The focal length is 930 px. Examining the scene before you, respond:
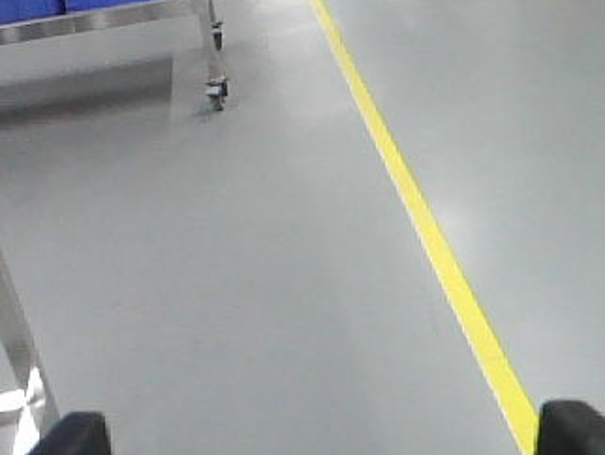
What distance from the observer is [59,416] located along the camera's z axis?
131.3 centimetres

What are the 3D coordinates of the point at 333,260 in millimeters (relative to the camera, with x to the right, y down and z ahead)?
(72, 77, 2159)

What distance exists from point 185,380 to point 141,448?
8.76 inches

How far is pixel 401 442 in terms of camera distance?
1.616m

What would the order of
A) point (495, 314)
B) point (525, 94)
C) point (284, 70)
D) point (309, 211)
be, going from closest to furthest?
point (495, 314)
point (309, 211)
point (525, 94)
point (284, 70)

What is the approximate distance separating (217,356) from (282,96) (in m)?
1.435

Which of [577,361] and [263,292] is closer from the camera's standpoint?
[577,361]

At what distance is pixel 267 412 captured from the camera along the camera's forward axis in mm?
1747

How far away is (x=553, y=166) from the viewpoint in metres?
2.427

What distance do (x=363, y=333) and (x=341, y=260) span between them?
0.979ft

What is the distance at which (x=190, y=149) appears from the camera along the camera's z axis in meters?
2.918

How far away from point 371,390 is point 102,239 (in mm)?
1014

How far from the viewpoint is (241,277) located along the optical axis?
2153mm

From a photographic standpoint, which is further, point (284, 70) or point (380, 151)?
point (284, 70)

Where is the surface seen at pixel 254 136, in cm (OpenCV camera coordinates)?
(-15.1, -28.7, 292.3)

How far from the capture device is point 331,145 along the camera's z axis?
9.232ft

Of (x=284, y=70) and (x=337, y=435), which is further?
(x=284, y=70)

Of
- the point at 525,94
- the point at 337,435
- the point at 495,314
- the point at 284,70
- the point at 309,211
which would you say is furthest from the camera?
the point at 284,70

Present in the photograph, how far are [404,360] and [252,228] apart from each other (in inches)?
27.59

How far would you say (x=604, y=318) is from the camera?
1.842 metres

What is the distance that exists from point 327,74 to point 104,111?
0.808 m

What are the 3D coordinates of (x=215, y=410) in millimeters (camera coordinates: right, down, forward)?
(-167, 351, 1772)

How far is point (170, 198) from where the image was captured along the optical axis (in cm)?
261.4
